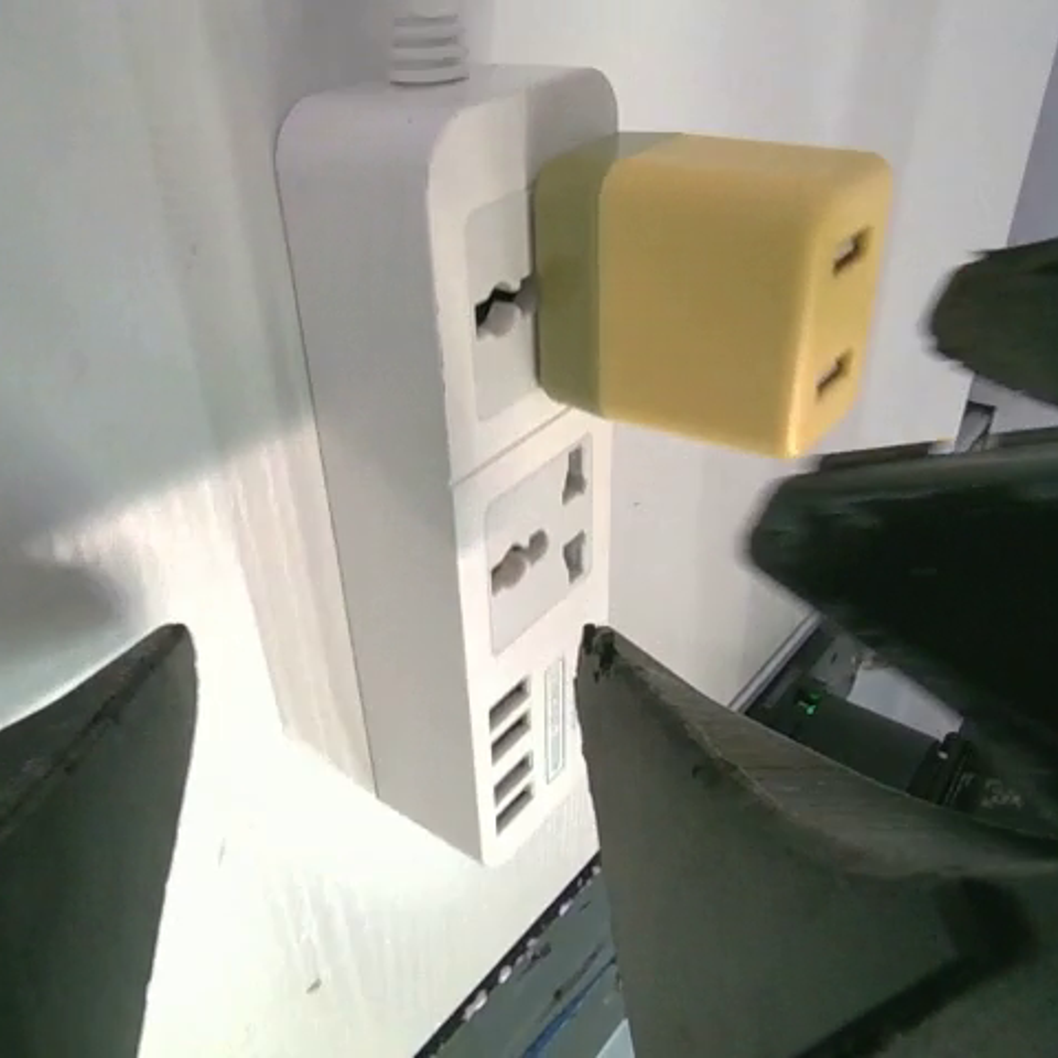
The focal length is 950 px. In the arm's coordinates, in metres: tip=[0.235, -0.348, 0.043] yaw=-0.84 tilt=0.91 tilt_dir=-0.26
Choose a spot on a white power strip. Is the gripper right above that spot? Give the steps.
White power strip: at (463, 461)
Going straight down, the gripper lands at: (254, 583)
Error right in the picture: about 0.020 m
Error up in the picture: about 0.025 m
Picture right, in the arm's axes = (cos(yaw), sin(yaw)) = (cos(-0.84), sin(-0.84)) = (0.667, -0.745)
Picture up, in the arm's axes = (-sin(yaw), cos(yaw)) = (0.745, 0.667)
Move = error right * picture right + error up * picture up = 0.020 * (0.667, -0.745) + 0.025 * (0.745, 0.667) = (0.032, 0.002) m
New position = tip + move = (0.235, -0.348) + (0.032, 0.002) = (0.267, -0.346) m
Length of the move = sqrt(0.032^2 + 0.002^2) = 0.032 m
Lined up (within 0.02 m)? 0.032 >= 0.02, so no
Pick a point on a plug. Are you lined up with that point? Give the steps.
Plug: at (710, 236)
Going straight down, the gripper lands at: (254, 583)
Error right in the picture: about 0.033 m
Error up in the picture: about 0.061 m
Picture right, in the arm's axes = (cos(yaw), sin(yaw)) = (cos(-0.84), sin(-0.84)) = (0.667, -0.745)
Picture up, in the arm's axes = (-sin(yaw), cos(yaw)) = (0.745, 0.667)
Move = error right * picture right + error up * picture up = 0.033 * (0.667, -0.745) + 0.061 * (0.745, 0.667) = (0.067, 0.016) m
New position = tip + move = (0.235, -0.348) + (0.067, 0.016) = (0.302, -0.332) m
Length of the move = sqrt(0.067^2 + 0.016^2) = 0.069 m
Lined up (within 0.02 m)? 0.069 >= 0.02, so no
